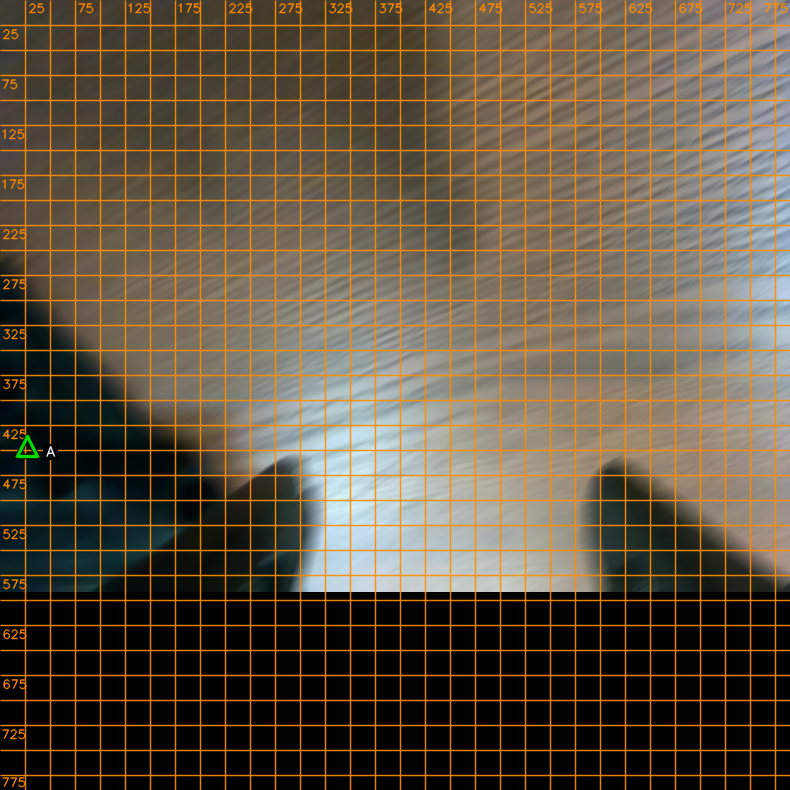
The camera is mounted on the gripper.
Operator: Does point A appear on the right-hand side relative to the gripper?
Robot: no
